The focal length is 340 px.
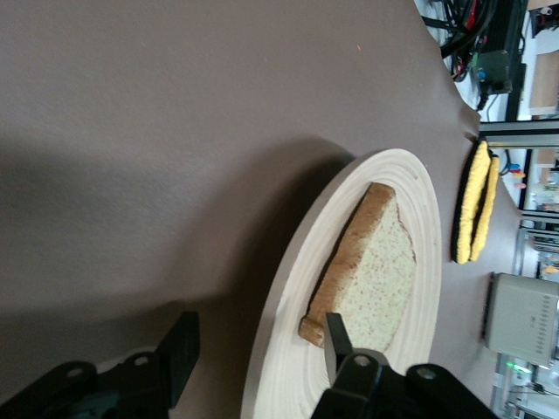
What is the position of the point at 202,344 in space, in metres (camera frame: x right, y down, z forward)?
(-0.043, 0.071, 0.183)

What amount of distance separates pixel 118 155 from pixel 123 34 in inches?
1.92

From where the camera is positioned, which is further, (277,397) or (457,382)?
(277,397)

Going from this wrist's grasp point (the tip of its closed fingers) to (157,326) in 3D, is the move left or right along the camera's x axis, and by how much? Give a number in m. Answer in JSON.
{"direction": "left", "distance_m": 0.049}

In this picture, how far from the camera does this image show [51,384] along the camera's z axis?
99mm

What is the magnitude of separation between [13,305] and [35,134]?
60 millimetres

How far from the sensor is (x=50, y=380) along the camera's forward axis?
102 millimetres

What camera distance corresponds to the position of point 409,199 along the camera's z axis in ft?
0.969

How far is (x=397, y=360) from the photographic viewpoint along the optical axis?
35.5 centimetres

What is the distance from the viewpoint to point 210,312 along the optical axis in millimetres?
186

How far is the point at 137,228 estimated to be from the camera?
0.487 ft

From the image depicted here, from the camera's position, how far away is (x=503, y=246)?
1.254m

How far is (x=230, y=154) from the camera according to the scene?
185 millimetres

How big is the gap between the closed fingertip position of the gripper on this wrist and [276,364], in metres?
0.036

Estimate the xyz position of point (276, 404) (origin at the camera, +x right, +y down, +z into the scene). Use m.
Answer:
(-0.004, 0.115, 0.203)

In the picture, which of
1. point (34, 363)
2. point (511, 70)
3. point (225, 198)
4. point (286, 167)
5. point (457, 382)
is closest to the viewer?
point (457, 382)

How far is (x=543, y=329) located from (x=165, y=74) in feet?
4.020

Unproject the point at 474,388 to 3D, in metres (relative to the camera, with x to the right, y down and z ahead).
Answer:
(0.599, 0.545, 1.045)

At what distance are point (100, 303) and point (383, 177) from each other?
0.197m

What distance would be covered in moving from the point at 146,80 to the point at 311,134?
125 mm

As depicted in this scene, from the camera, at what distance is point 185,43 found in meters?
0.157

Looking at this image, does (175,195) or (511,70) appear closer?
(175,195)

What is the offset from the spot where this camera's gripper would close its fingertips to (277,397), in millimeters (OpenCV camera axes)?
(7, 49, 40)

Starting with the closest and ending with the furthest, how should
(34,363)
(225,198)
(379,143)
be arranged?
(34,363), (225,198), (379,143)

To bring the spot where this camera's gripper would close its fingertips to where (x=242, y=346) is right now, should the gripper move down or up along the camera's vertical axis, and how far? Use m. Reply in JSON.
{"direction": "down", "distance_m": 0.020}

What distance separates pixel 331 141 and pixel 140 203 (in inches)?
6.35

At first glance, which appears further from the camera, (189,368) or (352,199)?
(352,199)
